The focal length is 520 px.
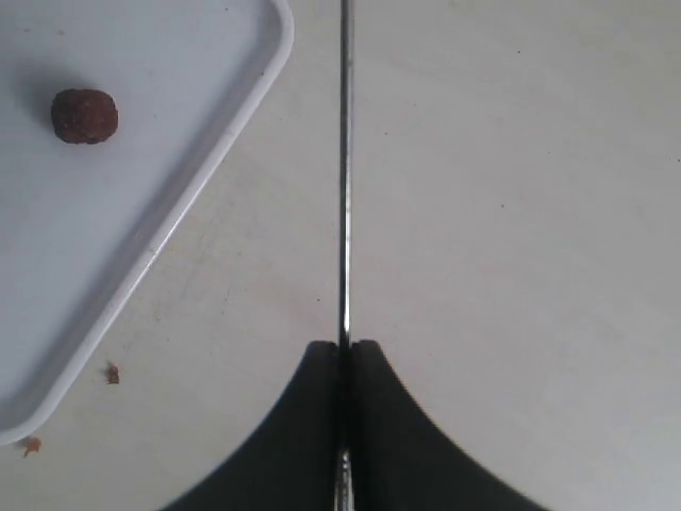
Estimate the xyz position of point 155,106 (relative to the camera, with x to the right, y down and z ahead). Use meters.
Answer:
(-0.091, -0.064, 0.263)

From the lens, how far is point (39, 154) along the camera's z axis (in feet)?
0.837

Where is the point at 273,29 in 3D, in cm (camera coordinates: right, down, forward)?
(-3.3, -10.5, 27.0)

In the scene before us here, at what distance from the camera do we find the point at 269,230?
26.5 cm

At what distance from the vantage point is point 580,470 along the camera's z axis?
26.8cm

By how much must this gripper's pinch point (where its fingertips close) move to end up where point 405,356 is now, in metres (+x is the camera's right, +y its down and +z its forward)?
(0.032, 0.028, 0.146)

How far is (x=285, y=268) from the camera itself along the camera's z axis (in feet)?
0.867

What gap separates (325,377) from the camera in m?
0.097

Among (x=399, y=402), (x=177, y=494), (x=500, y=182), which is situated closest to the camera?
(x=399, y=402)

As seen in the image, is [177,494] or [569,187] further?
[569,187]

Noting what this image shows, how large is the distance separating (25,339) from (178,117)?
5.02 inches

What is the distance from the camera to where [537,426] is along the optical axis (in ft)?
0.881

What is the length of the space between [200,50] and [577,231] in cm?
21.8

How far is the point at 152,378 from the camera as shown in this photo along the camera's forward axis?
254 mm

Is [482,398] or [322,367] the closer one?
[322,367]

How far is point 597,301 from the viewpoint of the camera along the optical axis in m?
0.278

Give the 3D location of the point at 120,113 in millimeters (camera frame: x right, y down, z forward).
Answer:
(-108, -60, 261)

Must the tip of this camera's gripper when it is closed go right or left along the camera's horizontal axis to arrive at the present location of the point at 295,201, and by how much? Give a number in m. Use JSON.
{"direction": "left", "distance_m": 0.024}

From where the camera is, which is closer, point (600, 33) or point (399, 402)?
point (399, 402)

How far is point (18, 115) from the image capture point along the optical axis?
256 millimetres

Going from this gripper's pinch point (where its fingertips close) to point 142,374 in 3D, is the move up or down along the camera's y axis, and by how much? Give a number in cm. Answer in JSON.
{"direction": "down", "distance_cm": 3.3}

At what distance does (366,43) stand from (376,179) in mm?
73

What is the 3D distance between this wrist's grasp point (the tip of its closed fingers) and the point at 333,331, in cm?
14.5

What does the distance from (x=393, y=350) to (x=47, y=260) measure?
0.173 meters

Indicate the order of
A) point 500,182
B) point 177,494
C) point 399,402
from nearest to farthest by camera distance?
point 399,402, point 177,494, point 500,182

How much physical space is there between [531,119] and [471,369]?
137mm

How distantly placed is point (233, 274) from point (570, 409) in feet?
0.607
